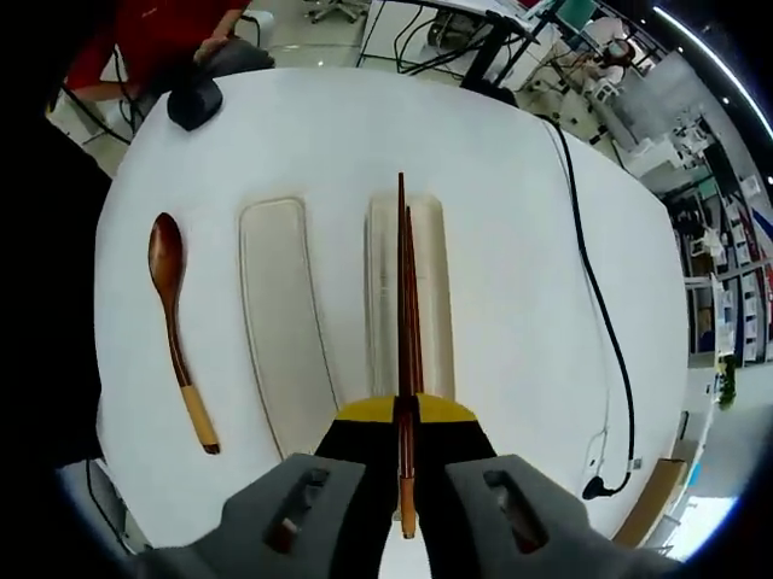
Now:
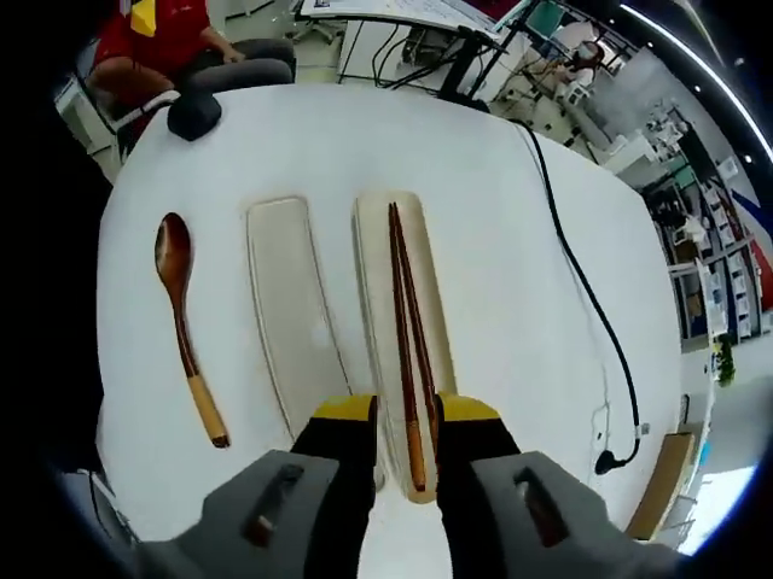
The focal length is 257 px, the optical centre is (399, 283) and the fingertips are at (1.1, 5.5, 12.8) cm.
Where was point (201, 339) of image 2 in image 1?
[193, 346]
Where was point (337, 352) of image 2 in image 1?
[325, 362]
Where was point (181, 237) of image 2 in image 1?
[173, 240]
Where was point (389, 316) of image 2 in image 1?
[392, 324]
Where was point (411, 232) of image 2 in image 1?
[426, 237]
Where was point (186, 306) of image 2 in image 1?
[178, 312]
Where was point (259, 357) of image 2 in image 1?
[248, 366]
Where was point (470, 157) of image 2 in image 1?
[492, 154]
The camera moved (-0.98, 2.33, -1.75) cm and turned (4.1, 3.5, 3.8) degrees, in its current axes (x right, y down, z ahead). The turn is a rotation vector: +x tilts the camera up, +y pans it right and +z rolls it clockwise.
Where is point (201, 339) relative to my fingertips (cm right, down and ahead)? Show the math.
In image 1: (193, 346)
Lens distortion: too large to triangulate
Depth ≈ 14.1 cm
Right of the camera ≈ -14.4 cm
Down from the camera ≈ 4.1 cm
From the fingertips = (right, down, depth) − fingertips = (-14.4, 4.1, 14.1) − (1.1, 5.5, 12.8) = (-15.5, -1.4, 1.3) cm
Between the fingers? no
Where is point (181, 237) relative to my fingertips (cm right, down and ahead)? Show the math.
In image 1: (173, 240)
Lens distortion: too large to triangulate
Depth ≈ 14.4 cm
Right of the camera ≈ -17.1 cm
Down from the camera ≈ -3.6 cm
From the fingertips = (right, down, depth) − fingertips = (-17.1, -3.6, 14.4) − (1.1, 5.5, 12.8) = (-18.2, -9.1, 1.6) cm
Between the fingers? no
